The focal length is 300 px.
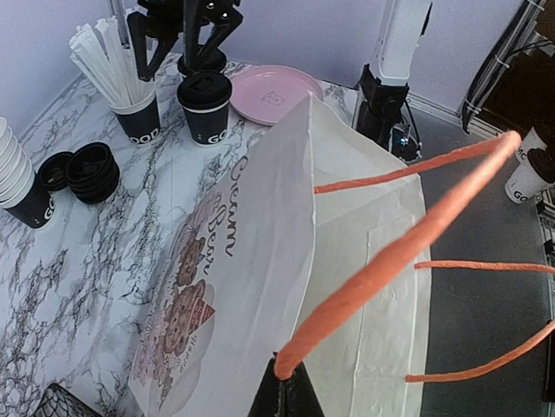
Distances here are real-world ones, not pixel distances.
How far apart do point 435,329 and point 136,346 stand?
1.394 feet

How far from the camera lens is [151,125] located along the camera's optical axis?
47.3cm

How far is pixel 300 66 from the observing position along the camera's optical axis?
718mm

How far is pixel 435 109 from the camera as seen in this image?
65.3 cm

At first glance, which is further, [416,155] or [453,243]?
[416,155]

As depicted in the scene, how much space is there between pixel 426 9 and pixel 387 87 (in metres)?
0.14

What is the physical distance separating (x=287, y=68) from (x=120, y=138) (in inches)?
15.26

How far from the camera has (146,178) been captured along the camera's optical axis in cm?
47.2

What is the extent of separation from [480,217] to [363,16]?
0.50 m

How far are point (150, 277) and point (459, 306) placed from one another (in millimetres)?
473

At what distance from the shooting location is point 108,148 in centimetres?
42.1

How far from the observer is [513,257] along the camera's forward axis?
45.2 centimetres

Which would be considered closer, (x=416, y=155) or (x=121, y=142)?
(x=121, y=142)

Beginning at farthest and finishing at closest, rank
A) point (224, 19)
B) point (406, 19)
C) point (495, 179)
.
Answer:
1. point (495, 179)
2. point (406, 19)
3. point (224, 19)

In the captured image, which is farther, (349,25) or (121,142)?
(349,25)

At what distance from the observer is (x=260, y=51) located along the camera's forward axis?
709 mm

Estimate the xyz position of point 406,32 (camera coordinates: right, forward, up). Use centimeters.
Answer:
(18.1, 34.6, 25.1)

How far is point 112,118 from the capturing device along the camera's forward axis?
54.6cm

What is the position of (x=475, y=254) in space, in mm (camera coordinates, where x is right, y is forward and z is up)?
(353, 448, -82)

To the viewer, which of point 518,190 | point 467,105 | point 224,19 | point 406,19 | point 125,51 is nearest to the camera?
point 224,19

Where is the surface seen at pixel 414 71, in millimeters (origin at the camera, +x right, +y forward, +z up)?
(329, 619, 334)

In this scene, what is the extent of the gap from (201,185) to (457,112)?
655mm

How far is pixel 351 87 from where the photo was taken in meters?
0.71
